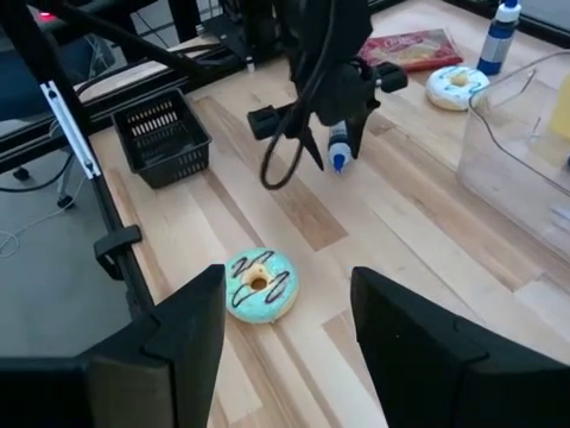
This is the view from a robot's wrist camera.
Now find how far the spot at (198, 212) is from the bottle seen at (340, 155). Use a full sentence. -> A string stretched from the bottle seen at (340, 155) to the spot at (198, 212) would measure 20 centimeters.
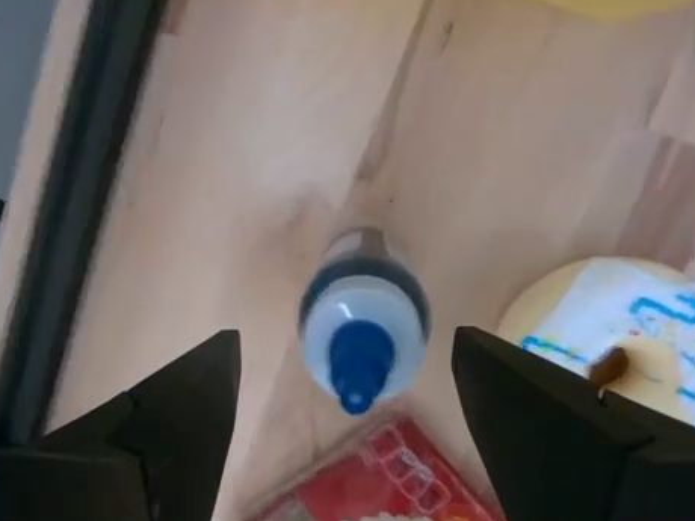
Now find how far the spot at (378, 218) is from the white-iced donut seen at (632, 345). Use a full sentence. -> A string stretched from the white-iced donut seen at (632, 345) to the spot at (378, 218) would measure 10 centimeters.
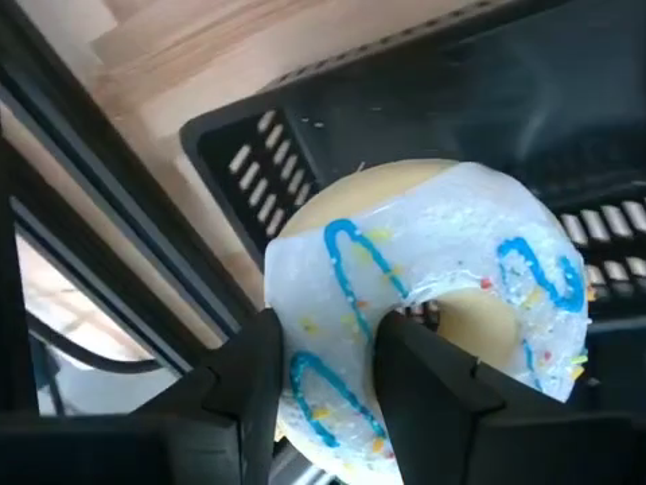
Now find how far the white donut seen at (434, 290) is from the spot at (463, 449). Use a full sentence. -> A string stretched from the spot at (463, 449) to the white donut seen at (434, 290) would measure 4 centimeters.
